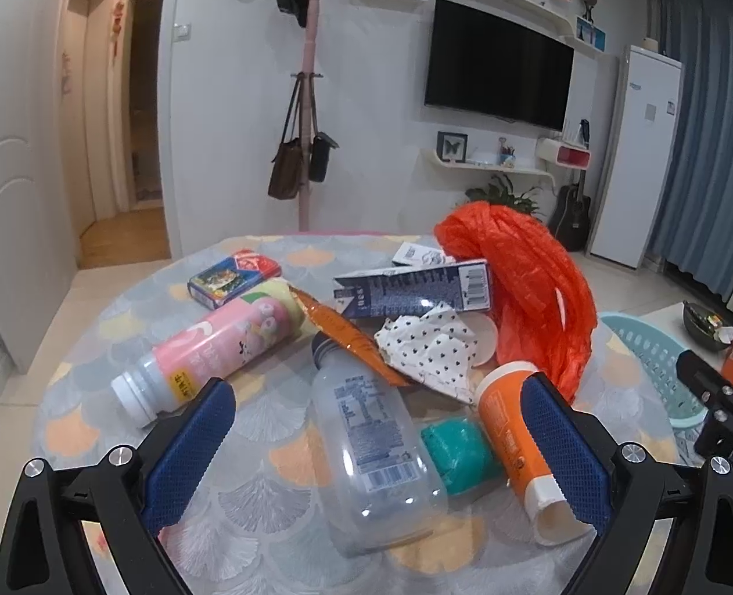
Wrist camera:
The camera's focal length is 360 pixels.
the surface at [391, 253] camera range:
0.45 meters.
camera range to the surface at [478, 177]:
1.99 meters.
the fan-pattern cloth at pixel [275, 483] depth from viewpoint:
0.19 meters.
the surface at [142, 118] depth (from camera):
2.42 meters.
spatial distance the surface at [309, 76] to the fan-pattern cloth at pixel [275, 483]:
1.48 meters.
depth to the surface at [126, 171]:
2.43 meters.
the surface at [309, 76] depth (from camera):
1.26 meters.
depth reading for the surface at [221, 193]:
1.61 meters.
